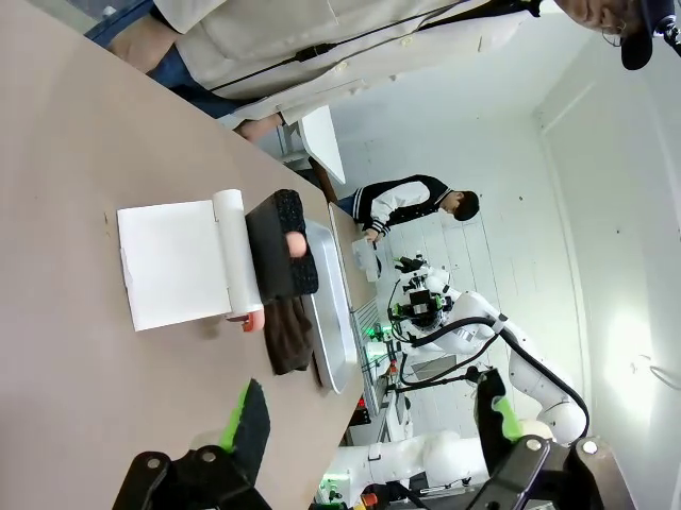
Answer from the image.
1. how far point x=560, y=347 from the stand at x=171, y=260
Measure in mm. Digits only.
4160
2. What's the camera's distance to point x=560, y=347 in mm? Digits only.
3539
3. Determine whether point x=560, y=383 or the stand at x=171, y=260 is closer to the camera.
stand at x=171, y=260
